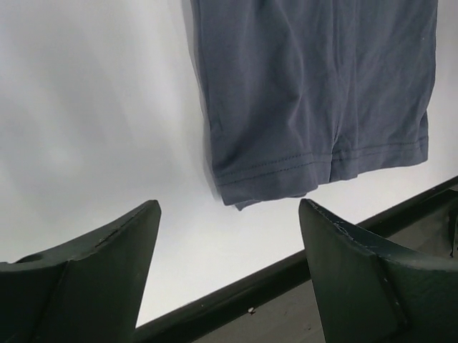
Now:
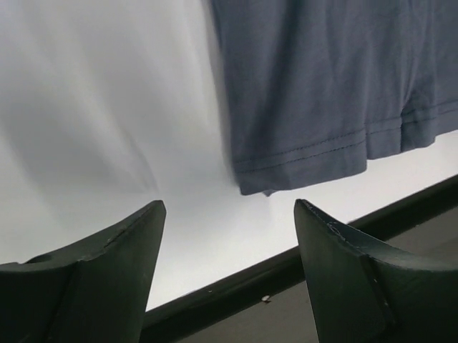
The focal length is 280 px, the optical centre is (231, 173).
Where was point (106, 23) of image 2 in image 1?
[143, 84]
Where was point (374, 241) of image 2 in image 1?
on the gripper
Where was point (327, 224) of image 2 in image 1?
on the gripper
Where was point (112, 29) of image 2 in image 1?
[147, 88]
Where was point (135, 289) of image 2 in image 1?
on the gripper
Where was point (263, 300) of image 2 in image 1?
[249, 311]
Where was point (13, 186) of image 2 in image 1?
[56, 204]
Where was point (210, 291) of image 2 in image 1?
[204, 302]
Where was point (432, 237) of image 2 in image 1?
hidden
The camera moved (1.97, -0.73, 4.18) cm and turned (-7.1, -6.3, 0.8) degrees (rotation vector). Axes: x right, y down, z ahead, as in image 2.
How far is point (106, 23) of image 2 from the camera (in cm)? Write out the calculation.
Same point in image 1: (143, 84)
Lens distortion: small
With the camera's turn undone = (143, 84) rotated by (7.1, 6.3, -0.8) degrees = (171, 48)
Disparity in x = 171 - 106 = 65 px
Pixels from centre = 171 - 231 = -60 px
Depth = (focal length * move right - pixels from centre * move ahead) / disparity = (280 * 1.97 - (-60) * 4.18) / 65 = (551.6 - (-250.8)) / 65 = 802.4 / 65 = 12.3 cm
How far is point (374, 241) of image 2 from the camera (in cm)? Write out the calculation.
Same point in image 1: it moves with the camera, so can't triangulate
Depth ~ 9.0 cm
